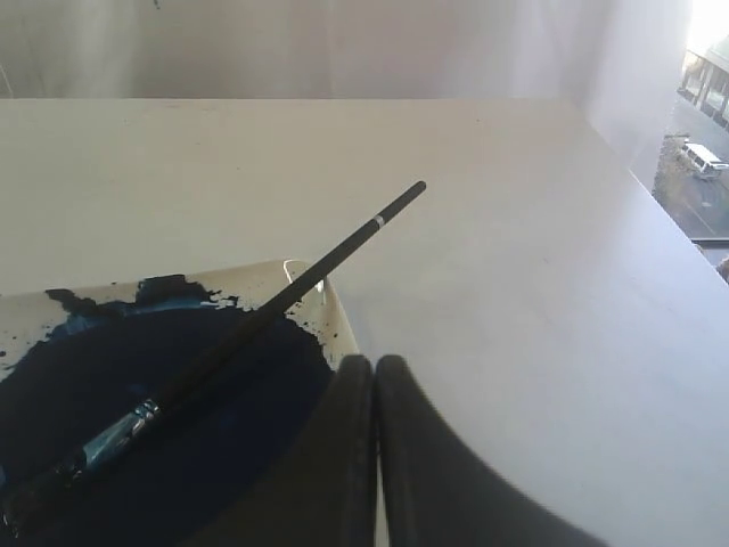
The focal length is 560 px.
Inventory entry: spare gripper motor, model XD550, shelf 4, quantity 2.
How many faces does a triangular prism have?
A triangular prism has five faces.
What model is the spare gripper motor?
The spare gripper motor is model XD550.
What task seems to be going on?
Something is being painted, or getting ready to be painted, with dark blue paint.
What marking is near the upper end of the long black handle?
It has a thin, light-coloured band around it.
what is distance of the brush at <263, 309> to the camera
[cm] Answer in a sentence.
It's 34.8cm away.
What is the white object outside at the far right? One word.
Vehicle
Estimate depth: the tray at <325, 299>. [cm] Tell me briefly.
About 37.0cm.
